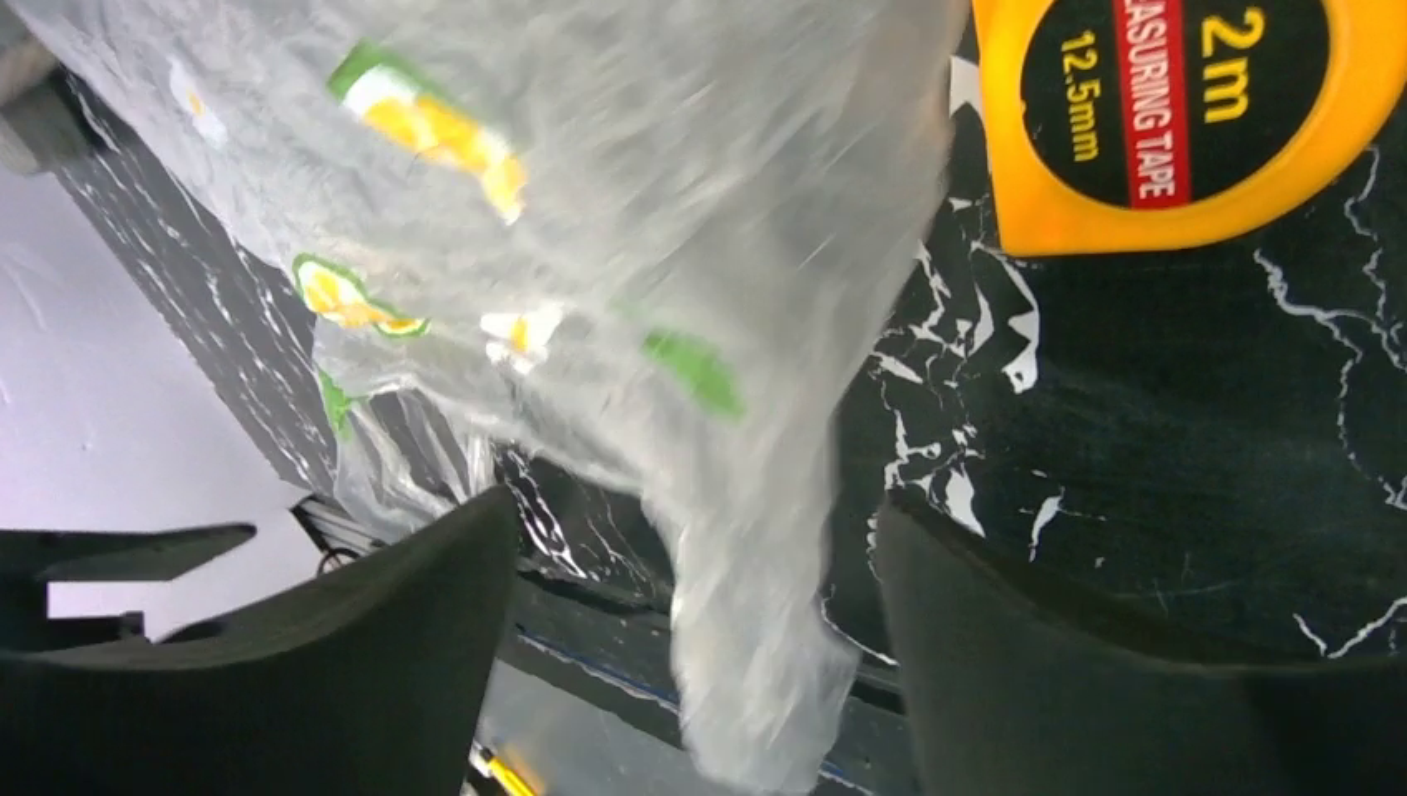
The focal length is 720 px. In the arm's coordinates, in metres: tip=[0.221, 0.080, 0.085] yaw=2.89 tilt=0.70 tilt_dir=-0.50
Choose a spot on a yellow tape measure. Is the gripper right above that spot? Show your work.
Yellow tape measure: pixel (1180, 115)
Where the gripper would land: (858, 344)
Error right in the picture ≈ 0.051 m
Error up in the picture ≈ 0.075 m
Picture right, in the arm's axes = (cos(yaw), sin(yaw)) = (cos(2.89), sin(2.89)) = (-0.969, 0.249)
Picture up, in the arm's axes = (-sin(yaw), cos(yaw)) = (-0.249, -0.969)
Move = error right × picture right + error up × picture up = 0.051 × (-0.969, 0.249) + 0.075 × (-0.249, -0.969) = (-0.068, -0.060) m
Target = tip + move = (0.221, 0.080) + (-0.068, -0.060) = (0.153, 0.020) m
Length of the move = √((-0.068)² + (-0.060)²) = 0.091 m
Lined up (within 0.02 m)? 0.091 ≥ 0.02, so no
